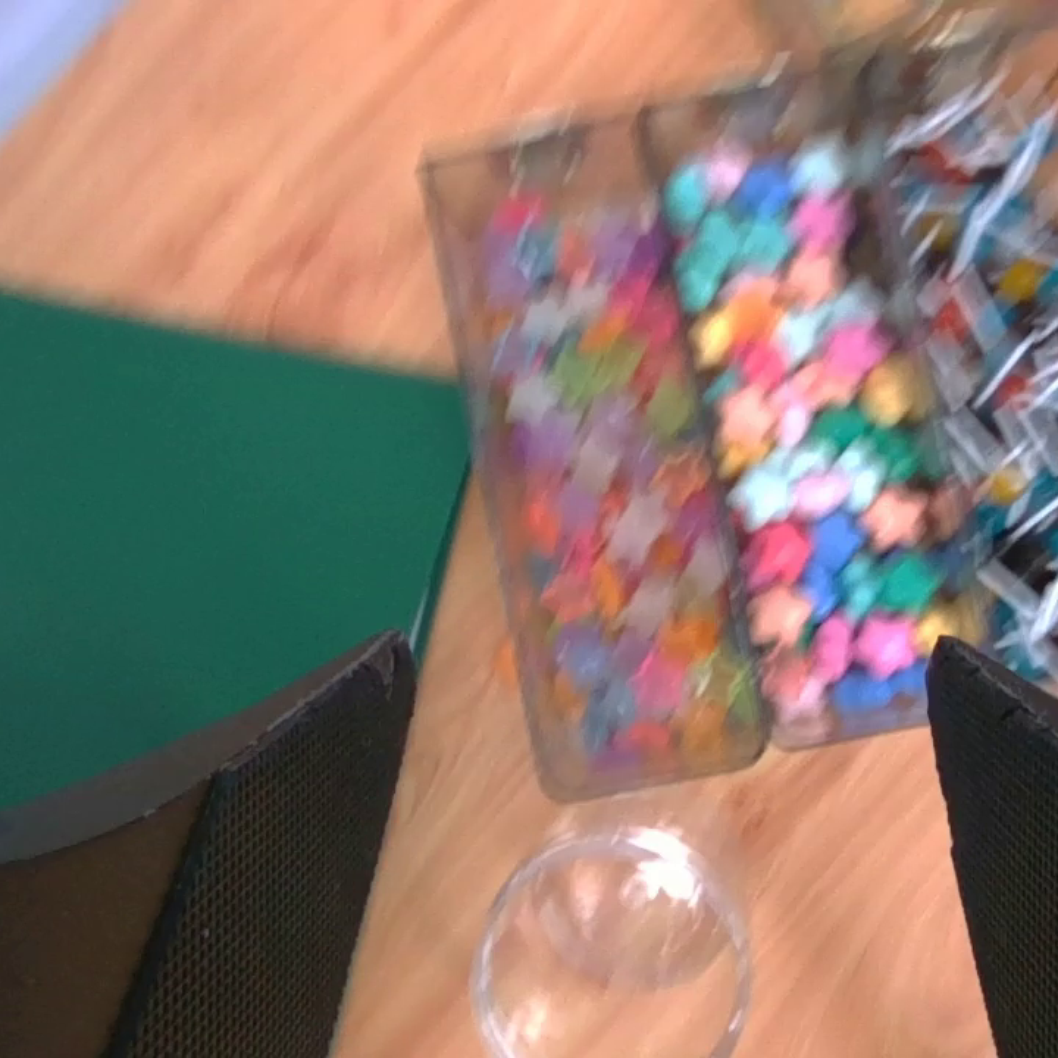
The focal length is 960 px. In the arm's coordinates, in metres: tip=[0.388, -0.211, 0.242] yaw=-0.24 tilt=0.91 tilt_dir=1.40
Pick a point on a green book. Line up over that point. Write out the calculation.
Green book: at (80, 516)
Where the gripper would land: (722, 608)
Error right in the picture ≈ -0.250 m
Error up in the picture ≈ 0.033 m
Picture right, in the arm's axes = (cos(yaw), sin(yaw)) = (cos(-0.24), sin(-0.24)) = (0.971, -0.238)
Picture up, in the arm's axes = (-sin(yaw), cos(yaw)) = (0.238, 0.971)
Move = error right × picture right + error up × picture up = -0.250 × (0.971, -0.238) + 0.033 × (0.238, 0.971) = (-0.235, 0.092) m
Target = tip + move = (0.388, -0.211) + (-0.235, 0.092) = (0.153, -0.119) m
Length of the move = √((-0.235)² + 0.092²) = 0.252 m
Lined up before the move (within 0.02 m)? 0.252 ≥ 0.02, so no
